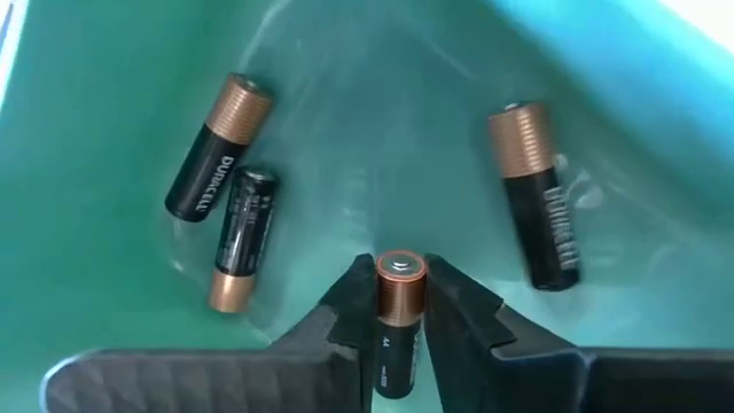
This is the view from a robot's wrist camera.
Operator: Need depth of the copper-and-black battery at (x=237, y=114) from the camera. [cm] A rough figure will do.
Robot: approx. 10 cm
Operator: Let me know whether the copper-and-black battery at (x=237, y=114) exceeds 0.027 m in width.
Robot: no
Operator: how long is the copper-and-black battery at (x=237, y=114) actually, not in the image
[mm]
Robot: approx. 47 mm
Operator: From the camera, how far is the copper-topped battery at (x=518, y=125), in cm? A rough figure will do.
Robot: approx. 9 cm
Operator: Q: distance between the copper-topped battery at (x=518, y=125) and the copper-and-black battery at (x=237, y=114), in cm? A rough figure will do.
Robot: approx. 7 cm
